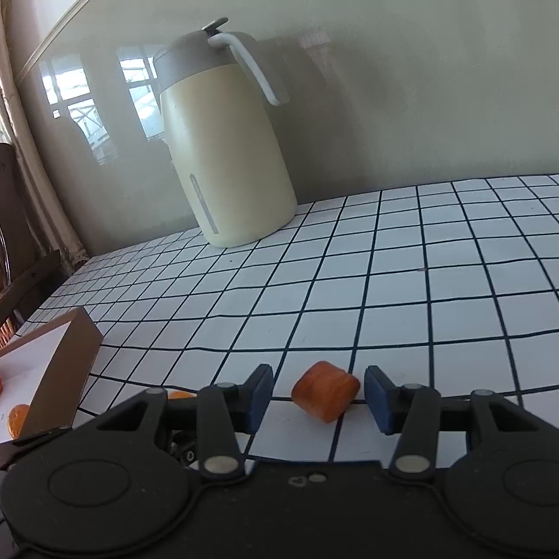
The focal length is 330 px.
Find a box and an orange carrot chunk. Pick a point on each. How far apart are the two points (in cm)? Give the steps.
Box: at (65, 361), depth ≈ 22.4 cm
Orange carrot chunk: at (326, 390), depth ≈ 15.2 cm
Gap in the image plane ≈ 23.3 cm
Depth gap = 22.4 − 15.2 = 7.2 cm
Straight-line distance = √(gap in the image plane² + depth gap²) = √(23.3² + 7.2²) = 24.4 cm
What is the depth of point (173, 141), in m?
0.33
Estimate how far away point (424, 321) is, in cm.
20.2
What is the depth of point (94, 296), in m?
0.42
